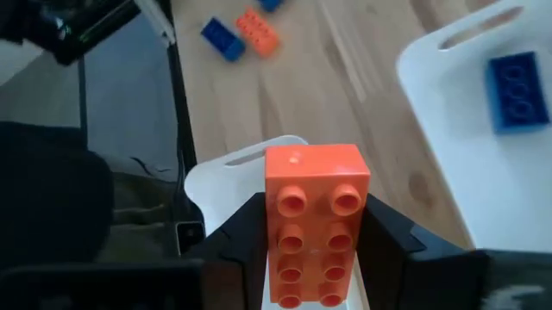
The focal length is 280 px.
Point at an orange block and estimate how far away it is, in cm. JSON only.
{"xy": [257, 31], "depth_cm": 36.1}
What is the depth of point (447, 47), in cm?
23.4
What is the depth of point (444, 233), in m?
0.25
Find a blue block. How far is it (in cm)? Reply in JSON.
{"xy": [520, 115], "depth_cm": 22.4}
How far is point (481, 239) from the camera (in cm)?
23.7
